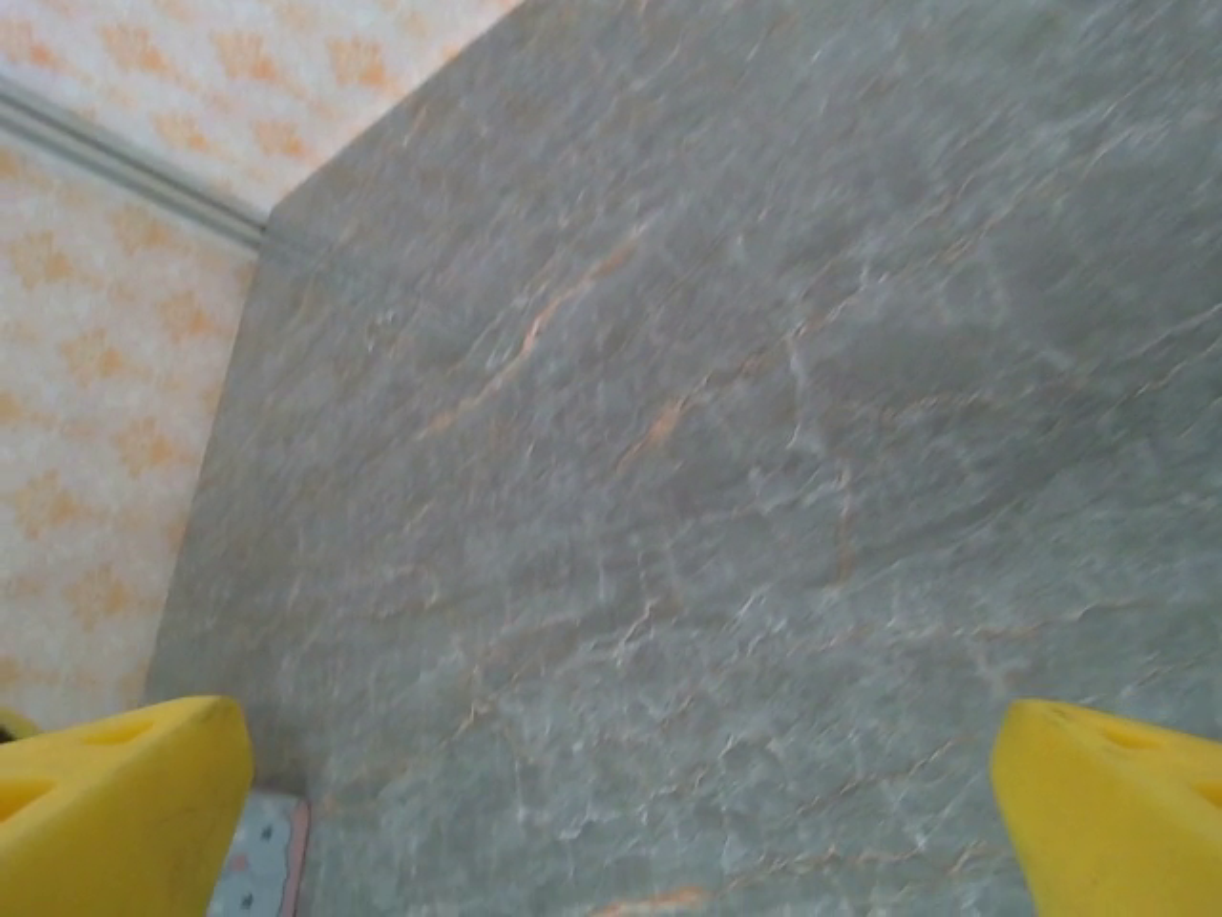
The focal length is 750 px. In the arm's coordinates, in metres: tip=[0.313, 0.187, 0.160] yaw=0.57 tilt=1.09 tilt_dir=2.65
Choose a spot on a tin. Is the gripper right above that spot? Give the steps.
Tin: pixel (264, 860)
Where the gripper would land: (1005, 760)
Gap right in the picture ≈ -0.355 m
Gap up in the picture ≈ -0.039 m
Picture right, in the arm's axes = (cos(yaw), sin(yaw)) = (cos(0.57), sin(0.57)) = (0.842, 0.540)
Picture up, in the arm's axes = (-sin(yaw), cos(yaw)) = (-0.540, 0.842)
Move = gap right × picture right + gap up × picture up = -0.355 × (0.842, 0.540) + (-0.039) × (-0.540, 0.842) = (-0.278, -0.225) m
New position = tip + move = (0.313, 0.187) + (-0.278, -0.225) = (0.035, -0.038) m
Length of the move = √((-0.278)² + (-0.225)²) = 0.358 m
Lined up (within 0.02 m)? 0.358 ≥ 0.02, so no
